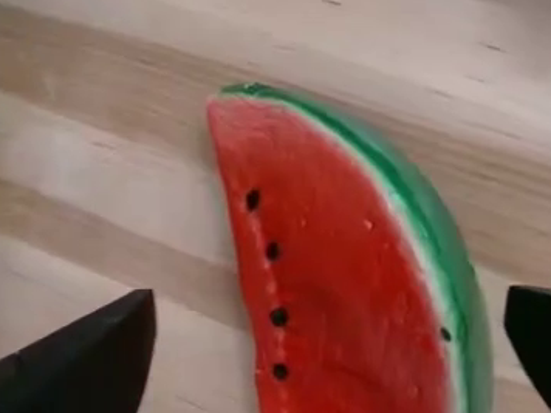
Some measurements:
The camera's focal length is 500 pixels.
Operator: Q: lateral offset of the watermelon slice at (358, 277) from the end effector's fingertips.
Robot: Right by 7 millimeters.
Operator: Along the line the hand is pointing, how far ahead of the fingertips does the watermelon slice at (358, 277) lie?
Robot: Approx. 15 millimeters.
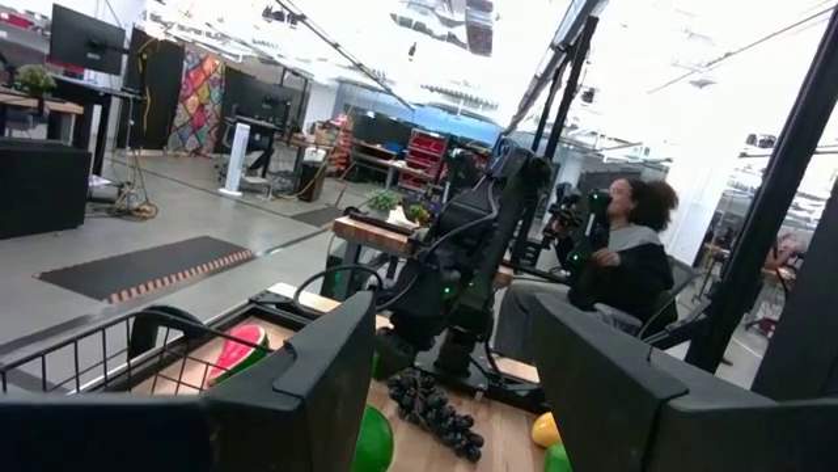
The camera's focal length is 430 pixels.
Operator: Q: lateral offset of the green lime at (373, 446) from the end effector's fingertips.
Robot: Left by 63 millimeters.
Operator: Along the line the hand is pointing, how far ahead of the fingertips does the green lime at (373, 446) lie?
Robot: Approx. 257 millimeters.
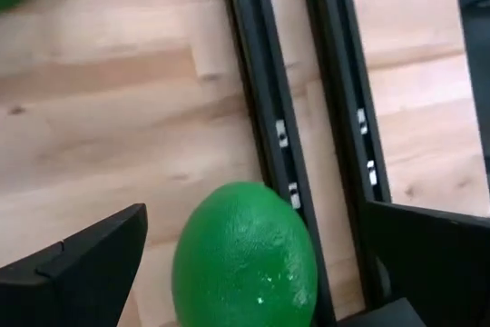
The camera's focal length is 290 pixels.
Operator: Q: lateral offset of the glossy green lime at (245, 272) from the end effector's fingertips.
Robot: Left by 4 millimeters.
